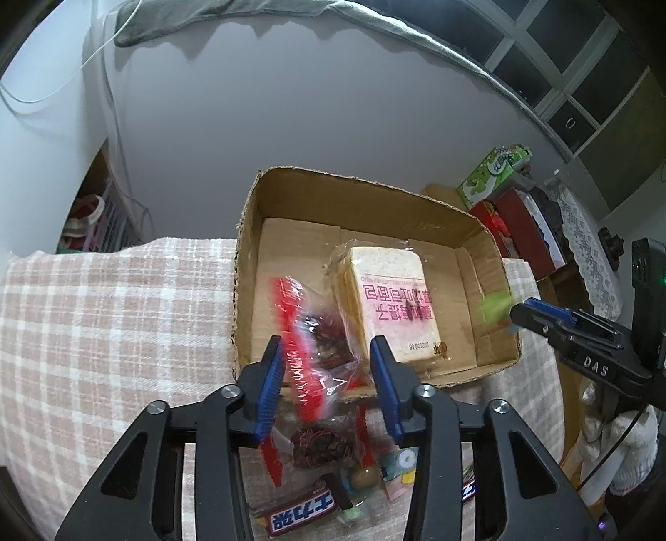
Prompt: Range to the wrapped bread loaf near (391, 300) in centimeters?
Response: approx. 19.9 cm

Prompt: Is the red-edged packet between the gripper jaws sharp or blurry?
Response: Blurry

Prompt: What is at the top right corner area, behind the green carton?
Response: A window

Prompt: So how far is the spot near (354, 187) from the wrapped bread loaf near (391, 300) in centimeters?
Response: approx. 10.4 cm

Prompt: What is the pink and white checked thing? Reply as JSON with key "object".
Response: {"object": "tablecloth"}

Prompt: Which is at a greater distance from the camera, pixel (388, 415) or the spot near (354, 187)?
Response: the spot near (354, 187)

